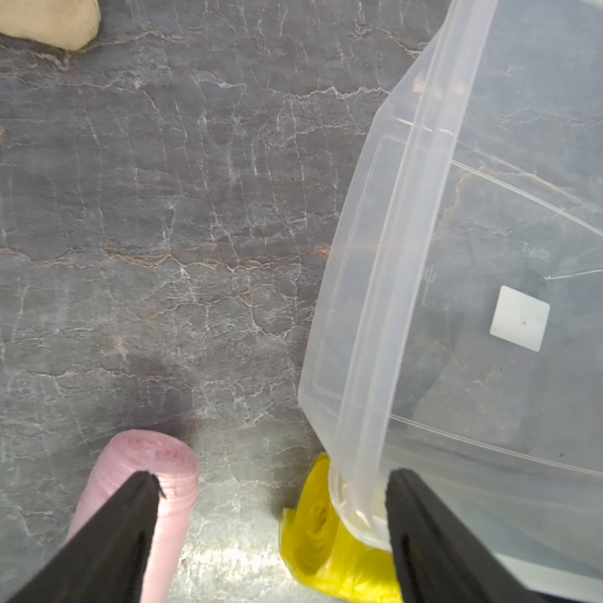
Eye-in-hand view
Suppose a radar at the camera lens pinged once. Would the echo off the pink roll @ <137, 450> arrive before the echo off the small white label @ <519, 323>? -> yes
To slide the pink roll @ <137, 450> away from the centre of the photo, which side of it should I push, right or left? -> right
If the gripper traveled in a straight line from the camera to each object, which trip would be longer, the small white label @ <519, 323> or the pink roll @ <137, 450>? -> the small white label
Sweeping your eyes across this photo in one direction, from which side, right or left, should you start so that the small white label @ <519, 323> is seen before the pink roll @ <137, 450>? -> right
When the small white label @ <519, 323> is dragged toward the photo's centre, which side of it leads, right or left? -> left
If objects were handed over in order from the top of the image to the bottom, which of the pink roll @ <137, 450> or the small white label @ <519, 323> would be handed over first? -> the small white label
